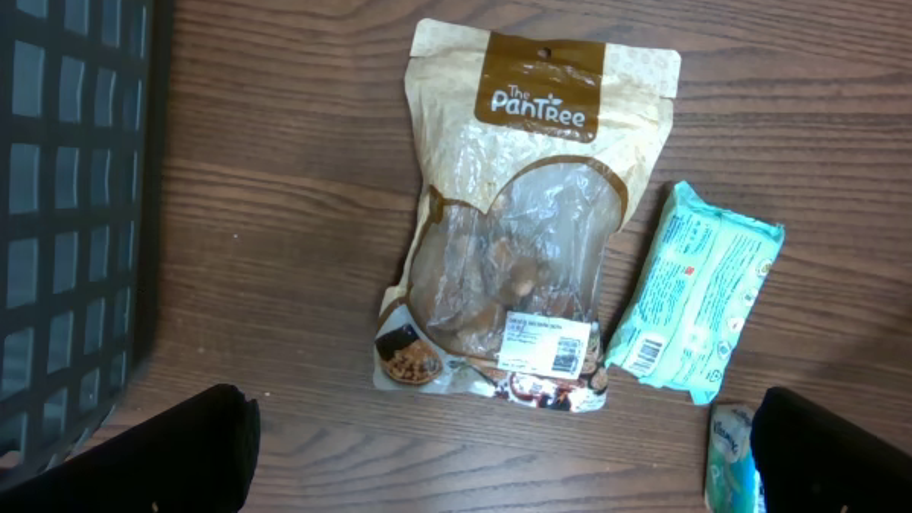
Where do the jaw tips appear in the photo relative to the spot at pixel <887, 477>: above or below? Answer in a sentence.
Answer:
The jaw tips appear above the spot at pixel <887, 477> in the photo.
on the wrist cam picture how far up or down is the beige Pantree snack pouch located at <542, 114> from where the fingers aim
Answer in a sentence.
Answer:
It's 1.3cm up.
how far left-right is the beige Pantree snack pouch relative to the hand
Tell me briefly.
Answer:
3.0cm to the right, approximately.
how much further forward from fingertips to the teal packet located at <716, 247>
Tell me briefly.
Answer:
19.0cm.
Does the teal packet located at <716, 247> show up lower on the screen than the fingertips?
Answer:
No.
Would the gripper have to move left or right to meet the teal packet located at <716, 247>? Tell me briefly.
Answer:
Right, that's it.
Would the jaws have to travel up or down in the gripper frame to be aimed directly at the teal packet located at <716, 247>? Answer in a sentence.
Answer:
Shift down.
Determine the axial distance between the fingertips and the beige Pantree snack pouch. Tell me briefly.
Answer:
21.2cm.
